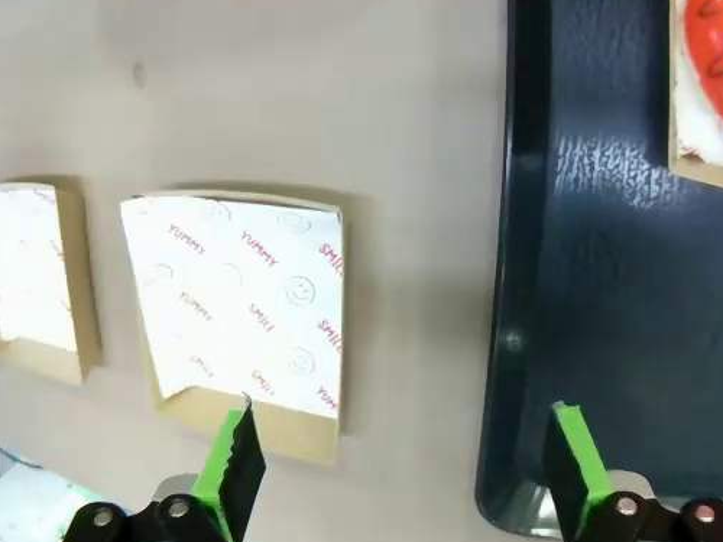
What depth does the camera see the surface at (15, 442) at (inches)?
Roughly 17.9 inches.
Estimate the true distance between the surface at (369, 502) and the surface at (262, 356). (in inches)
Roughly 4.5 inches.
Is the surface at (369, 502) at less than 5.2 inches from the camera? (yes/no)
No.
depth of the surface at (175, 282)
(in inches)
Roughly 11.8 inches.
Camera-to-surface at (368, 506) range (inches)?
Roughly 12.4 inches.
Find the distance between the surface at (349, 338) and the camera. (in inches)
Roughly 11.4 inches.
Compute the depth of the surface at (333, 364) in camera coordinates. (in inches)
Roughly 11.6 inches.
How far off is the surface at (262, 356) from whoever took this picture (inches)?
Roughly 12.2 inches.
